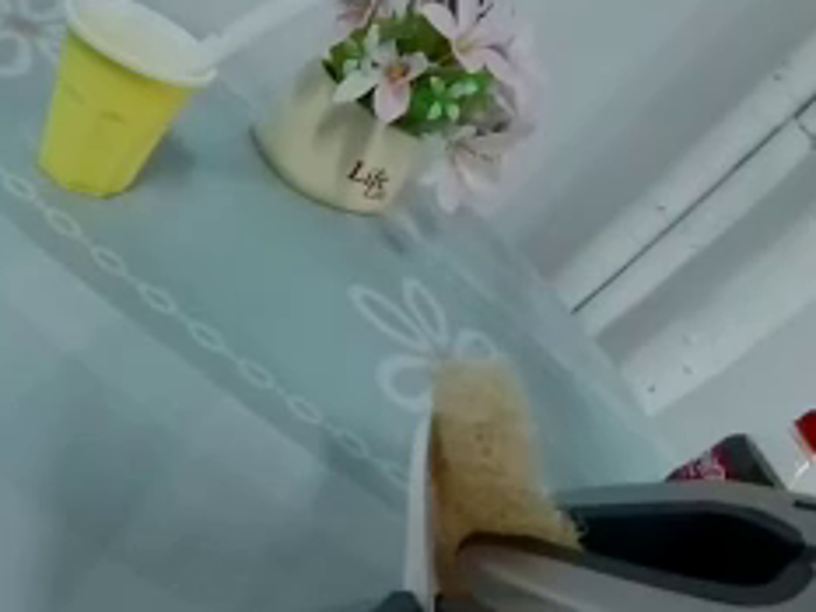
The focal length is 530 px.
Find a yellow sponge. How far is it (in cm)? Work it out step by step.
Position in the image: (485, 473)
Edge pixels: (450, 361), (500, 533)
Size in pixels = sqrt((500 - 450)**2 + (533 - 361)**2) = 179 px
True size ~ 4.8 cm
Depth = focal length * true size / size in pixels = 530 * 4.8 / 179 = 14.2 cm
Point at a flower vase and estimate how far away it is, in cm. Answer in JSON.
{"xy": [327, 152], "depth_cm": 35.2}
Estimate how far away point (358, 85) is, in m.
0.303
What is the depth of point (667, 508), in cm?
14.7
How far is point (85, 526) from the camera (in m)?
0.139
